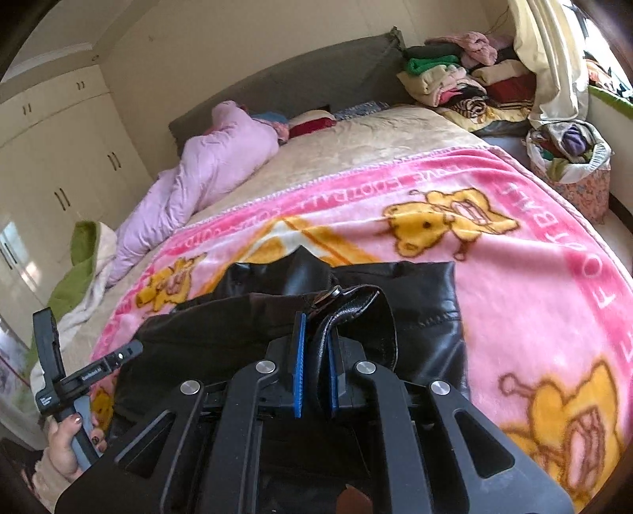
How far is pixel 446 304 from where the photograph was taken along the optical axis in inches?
7.47

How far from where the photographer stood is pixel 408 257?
0.305m

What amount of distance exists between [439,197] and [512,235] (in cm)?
16.5

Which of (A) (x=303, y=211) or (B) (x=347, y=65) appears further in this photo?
(B) (x=347, y=65)

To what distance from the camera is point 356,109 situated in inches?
57.15

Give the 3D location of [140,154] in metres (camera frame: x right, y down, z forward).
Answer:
(-2.068, -1.256, 2.145)

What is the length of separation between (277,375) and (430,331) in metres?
0.156

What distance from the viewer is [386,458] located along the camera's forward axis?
1.40 inches

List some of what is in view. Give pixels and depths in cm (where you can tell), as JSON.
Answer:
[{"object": "full laundry bag", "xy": [570, 158]}, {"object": "black leather jacket", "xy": [419, 301], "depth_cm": 20.0}, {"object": "green-and-white blanket", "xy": [79, 273]}, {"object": "curtain", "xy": [554, 59]}, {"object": "pink cartoon blanket", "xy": [534, 277]}, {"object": "lilac duvet", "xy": [206, 174], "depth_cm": 83.5}]

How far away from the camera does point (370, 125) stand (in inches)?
41.62

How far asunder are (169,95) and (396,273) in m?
2.669

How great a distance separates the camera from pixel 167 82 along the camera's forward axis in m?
1.591

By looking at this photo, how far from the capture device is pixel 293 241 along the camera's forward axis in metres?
0.423

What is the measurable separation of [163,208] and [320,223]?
72.4 cm

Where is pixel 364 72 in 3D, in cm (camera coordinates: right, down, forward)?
(36.5, -135.4, 135.5)

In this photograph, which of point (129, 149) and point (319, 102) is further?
point (129, 149)

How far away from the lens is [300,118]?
1510mm

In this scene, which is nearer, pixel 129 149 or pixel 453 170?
pixel 453 170
